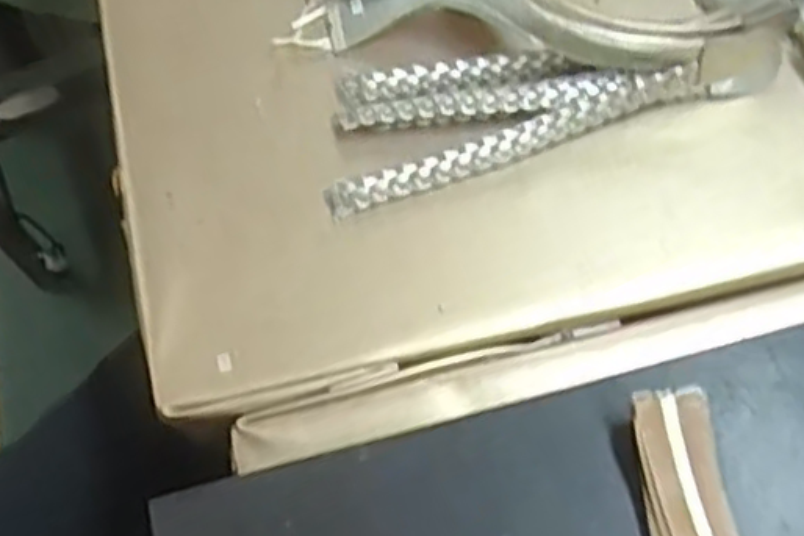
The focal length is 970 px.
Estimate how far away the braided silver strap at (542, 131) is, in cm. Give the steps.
Edge pixels: (325, 191), (697, 77)
Physical span: about 17.0 cm
Span in pixels = sqrt((697 - 325)^2 + (191 - 77)^2) = 389 px
Distance from the camera = focal length * physical span / span in pixels = 970 * 17.0 / 389 = 42.4 cm
